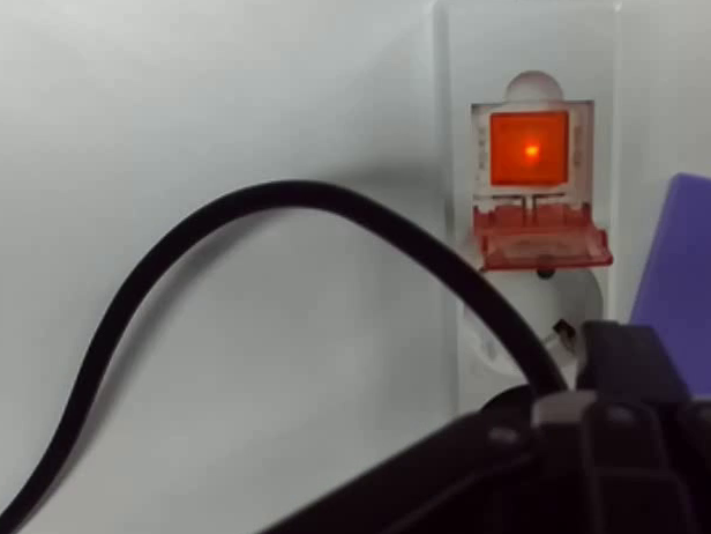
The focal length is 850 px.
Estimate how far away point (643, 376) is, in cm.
14.3
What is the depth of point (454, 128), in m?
0.230
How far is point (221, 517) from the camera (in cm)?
29.2
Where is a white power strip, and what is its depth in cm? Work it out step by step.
Location: (524, 49)
Endpoints: (450, 188), (614, 188)
Size in the image = 614 − 450 = 164 px
Physical size ≈ 4.6 cm
Distance = focal length × physical size / size in the image = 850 × 4.6 / 164 = 23.8 cm
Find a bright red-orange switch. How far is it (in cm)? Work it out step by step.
Location: (529, 133)
Endpoints: (489, 148), (567, 148)
Size in the image = 567 − 489 = 78 px
Physical size ≈ 2.2 cm
Distance = focal length × physical size / size in the image = 850 × 2.2 / 78 = 24.0 cm
